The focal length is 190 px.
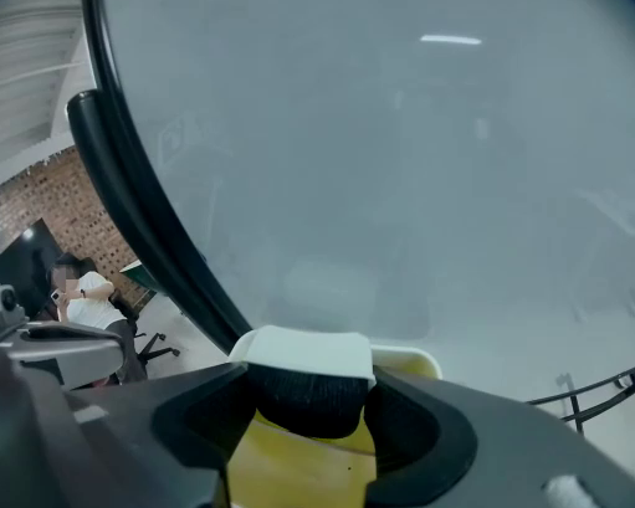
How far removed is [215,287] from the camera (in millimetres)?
114

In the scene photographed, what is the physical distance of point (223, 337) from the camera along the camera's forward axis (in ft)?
0.429

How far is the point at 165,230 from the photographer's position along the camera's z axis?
8.8 cm

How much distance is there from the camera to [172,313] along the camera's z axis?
164.1 centimetres

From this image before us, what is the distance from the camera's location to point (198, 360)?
1.120 metres

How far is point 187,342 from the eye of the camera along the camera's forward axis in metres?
1.286

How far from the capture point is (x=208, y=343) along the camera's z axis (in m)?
1.250
